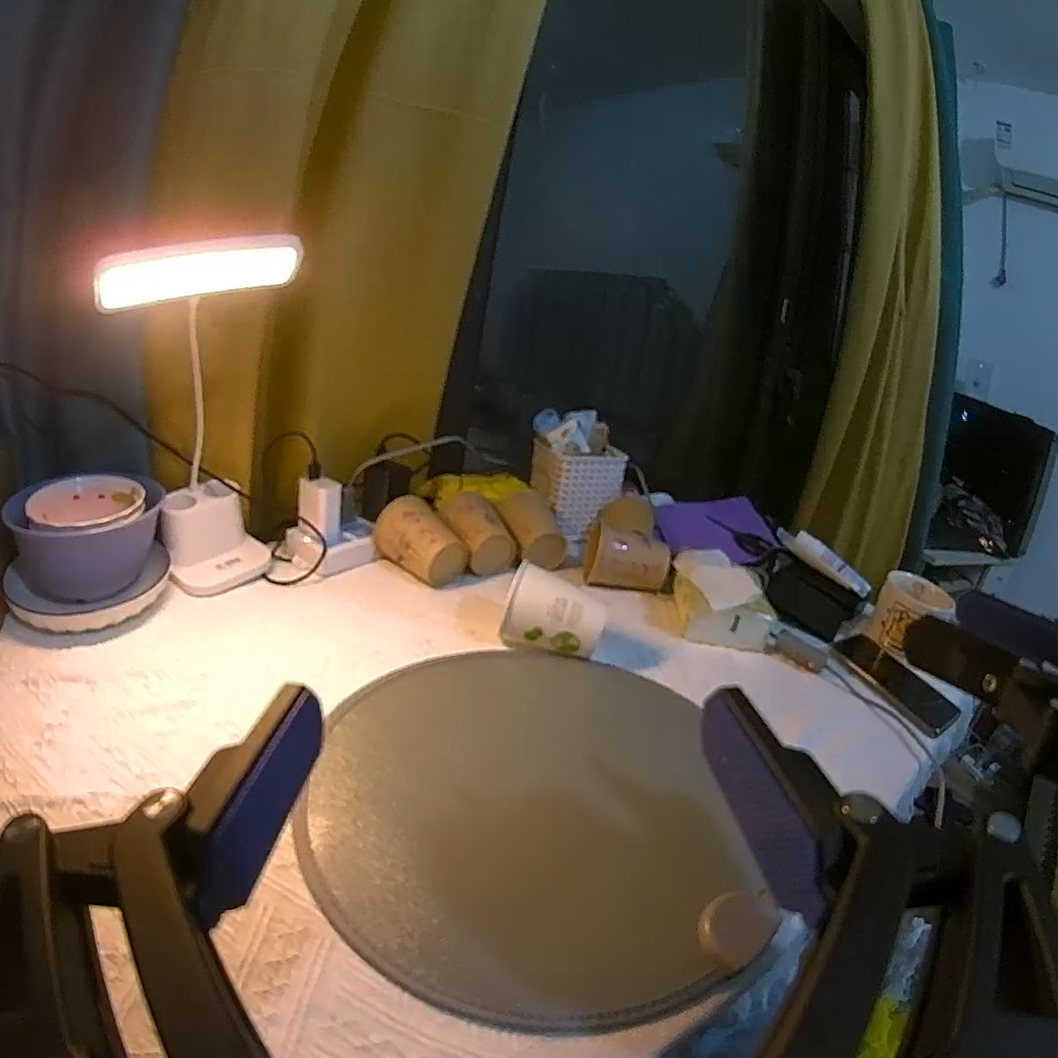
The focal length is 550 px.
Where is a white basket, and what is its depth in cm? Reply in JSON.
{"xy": [578, 485], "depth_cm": 68.4}
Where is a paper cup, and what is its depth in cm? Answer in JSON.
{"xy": [548, 614], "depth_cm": 44.9}
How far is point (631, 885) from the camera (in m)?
0.26
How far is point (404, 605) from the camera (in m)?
0.51
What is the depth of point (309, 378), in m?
0.53
